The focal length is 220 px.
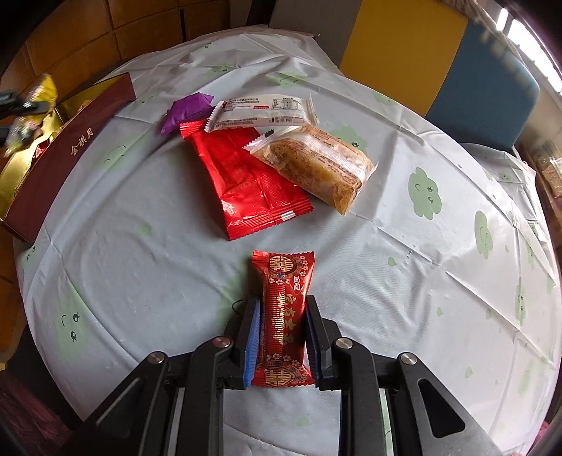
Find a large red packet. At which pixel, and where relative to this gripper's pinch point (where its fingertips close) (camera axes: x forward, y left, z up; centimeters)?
(245, 182), offset (0.9, 2.3, 7.8)

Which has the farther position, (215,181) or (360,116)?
(360,116)

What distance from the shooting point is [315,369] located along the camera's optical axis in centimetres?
7.1

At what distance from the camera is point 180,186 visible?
0.485ft

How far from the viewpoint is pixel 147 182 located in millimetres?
148

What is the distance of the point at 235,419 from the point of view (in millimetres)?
91

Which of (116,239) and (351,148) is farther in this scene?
(351,148)

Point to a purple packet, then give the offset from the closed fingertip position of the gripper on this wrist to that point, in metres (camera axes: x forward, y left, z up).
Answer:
(187, 108), offset (0.030, 0.087, 0.164)

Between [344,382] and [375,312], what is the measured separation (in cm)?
7.7

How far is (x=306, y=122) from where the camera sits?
0.468ft

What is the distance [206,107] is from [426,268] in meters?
0.237

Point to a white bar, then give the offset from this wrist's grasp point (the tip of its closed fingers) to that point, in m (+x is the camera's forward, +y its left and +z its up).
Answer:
(260, 112), offset (0.015, 0.016, 0.140)

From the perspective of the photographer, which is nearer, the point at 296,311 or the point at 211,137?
the point at 296,311

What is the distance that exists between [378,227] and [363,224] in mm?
13

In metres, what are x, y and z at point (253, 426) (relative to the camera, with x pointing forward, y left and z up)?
(0.090, 0.015, -0.103)

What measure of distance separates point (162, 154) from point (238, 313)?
5.96 inches

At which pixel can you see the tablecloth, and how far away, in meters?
(438, 245), 0.151 meters

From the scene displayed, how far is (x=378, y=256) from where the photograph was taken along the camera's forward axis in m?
0.142

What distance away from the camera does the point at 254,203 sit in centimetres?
13.7

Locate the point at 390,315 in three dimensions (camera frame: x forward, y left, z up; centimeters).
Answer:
(12.5, -7.4, -4.7)

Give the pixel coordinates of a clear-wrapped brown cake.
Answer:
(319, 164)

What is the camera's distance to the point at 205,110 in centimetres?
16.2
